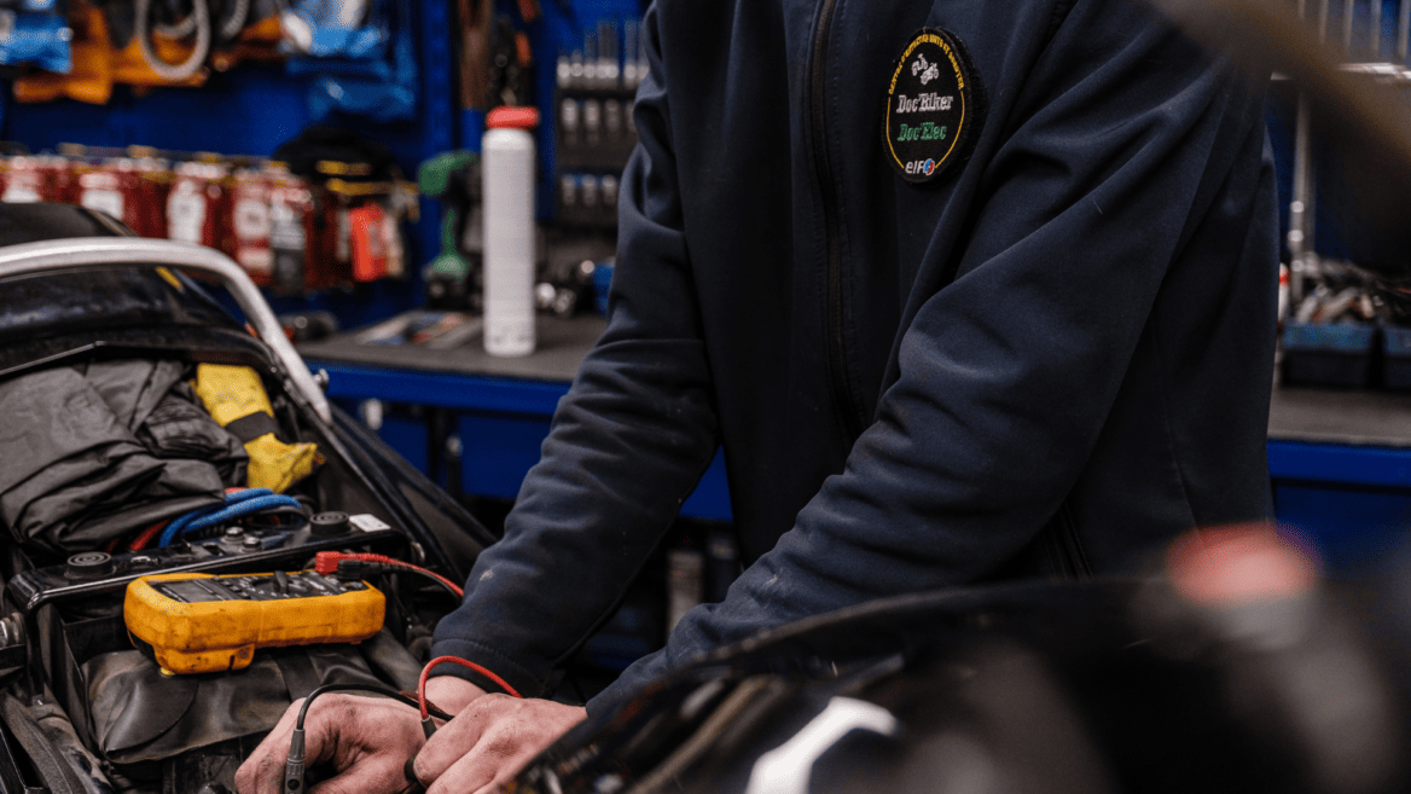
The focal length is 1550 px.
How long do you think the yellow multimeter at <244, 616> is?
Approx. 17.5 centimetres.
